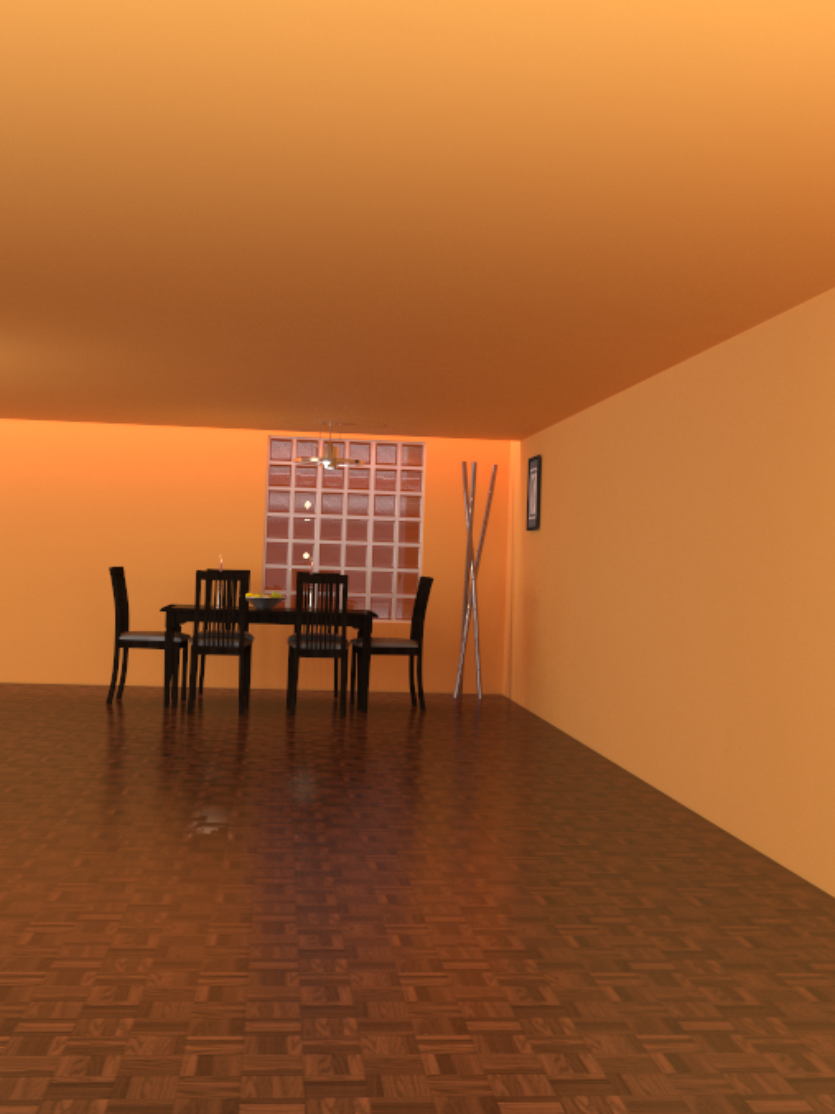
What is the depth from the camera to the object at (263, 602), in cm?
882.0
